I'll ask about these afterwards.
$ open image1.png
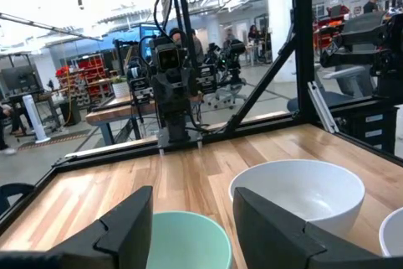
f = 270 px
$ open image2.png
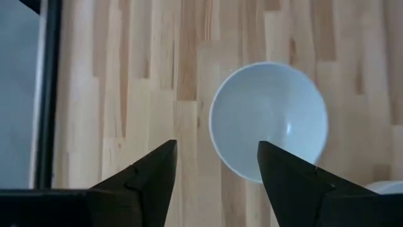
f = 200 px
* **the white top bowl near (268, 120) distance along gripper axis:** 20.0 cm.
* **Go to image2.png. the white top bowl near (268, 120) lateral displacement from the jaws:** 9.1 cm right.
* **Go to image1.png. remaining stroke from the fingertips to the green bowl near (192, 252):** 14.7 cm.
